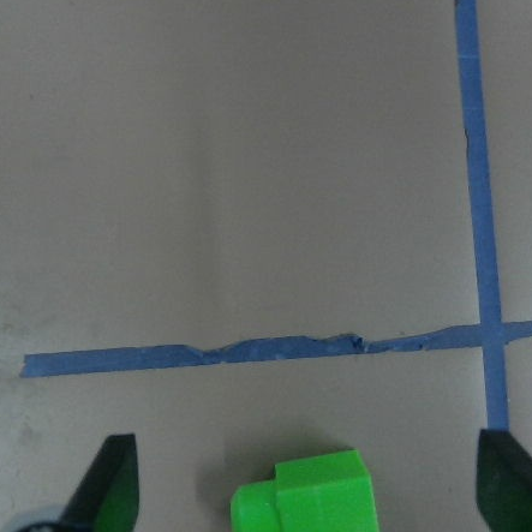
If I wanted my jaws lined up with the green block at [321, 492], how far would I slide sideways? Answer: right by 0.4 in
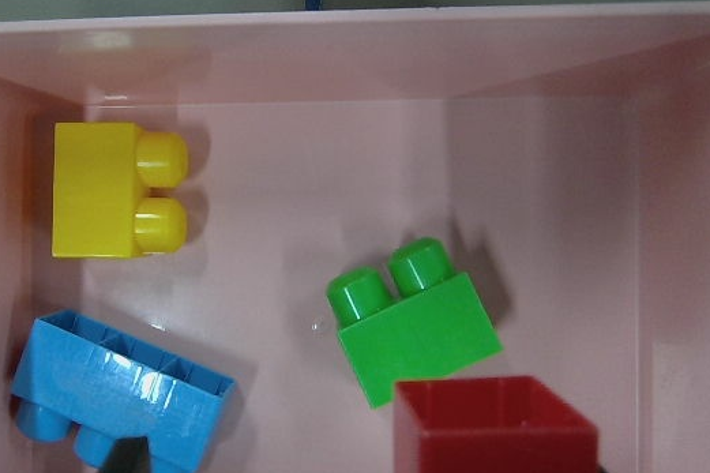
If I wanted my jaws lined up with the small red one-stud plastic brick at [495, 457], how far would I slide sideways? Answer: right by 1.1 in
